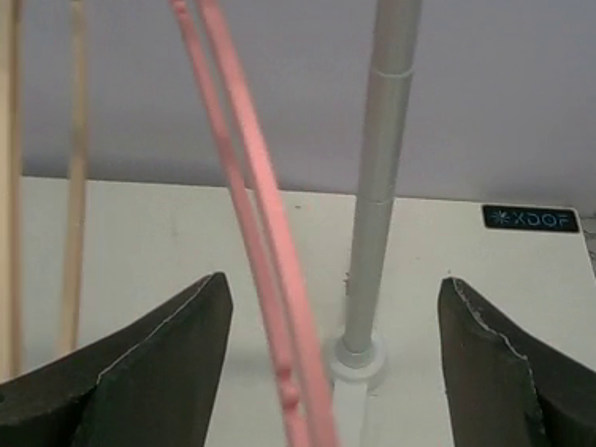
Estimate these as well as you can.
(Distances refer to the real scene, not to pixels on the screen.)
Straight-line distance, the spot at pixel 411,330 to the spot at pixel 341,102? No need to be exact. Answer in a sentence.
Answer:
The vector from the spot at pixel 411,330 to the spot at pixel 341,102 has a length of 9in.
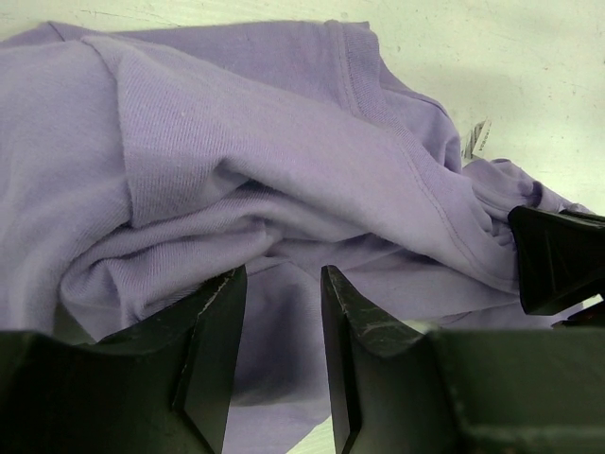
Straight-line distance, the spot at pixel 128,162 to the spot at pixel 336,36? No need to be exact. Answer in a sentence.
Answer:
The vector from the spot at pixel 128,162 to the spot at pixel 336,36 has a length of 6in.
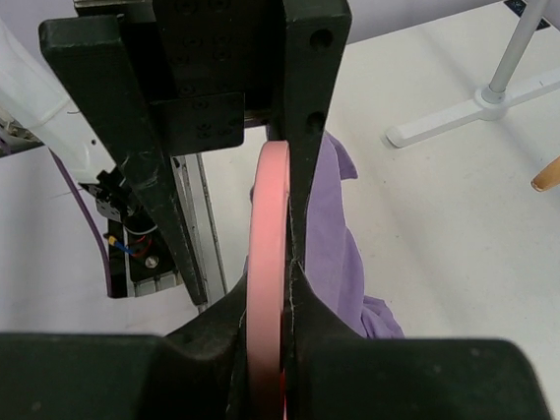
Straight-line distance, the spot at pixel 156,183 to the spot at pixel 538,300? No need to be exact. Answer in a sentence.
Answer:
The vector from the spot at pixel 156,183 to the spot at pixel 538,300 has a length of 19in.
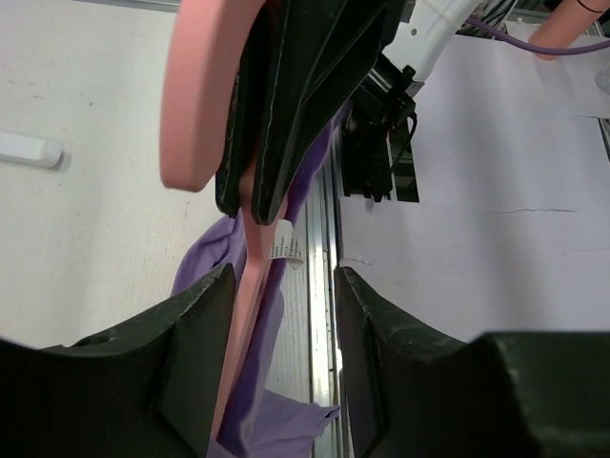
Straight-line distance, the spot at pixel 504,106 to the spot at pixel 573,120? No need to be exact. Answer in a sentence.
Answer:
The vector from the spot at pixel 504,106 to the spot at pixel 573,120 has a length of 5in.
